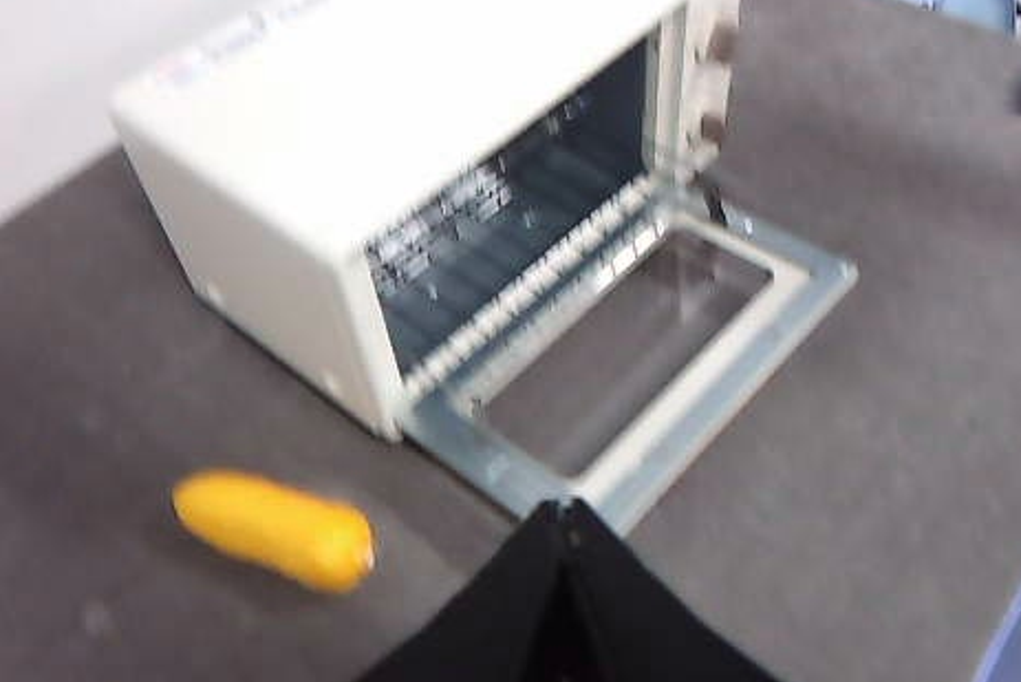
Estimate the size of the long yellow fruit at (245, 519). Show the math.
Physical span ≈ 13.3 cm
Edges: (173, 497), (373, 559)
Span in pixels = sqrt((373 - 173)^2 + (559 - 497)^2) = 209 px
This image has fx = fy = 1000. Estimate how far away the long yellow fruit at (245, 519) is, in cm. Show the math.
Depth = focal length * physical span / span in pixels = 1000 * 13.3 / 209 = 63.6 cm
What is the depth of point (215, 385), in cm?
70.1
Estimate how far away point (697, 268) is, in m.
0.745
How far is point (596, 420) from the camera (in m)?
0.666
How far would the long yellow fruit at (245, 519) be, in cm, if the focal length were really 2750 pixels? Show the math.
Depth = focal length * physical span / span in pixels = 2750 * 13.3 / 209 = 175.0 cm
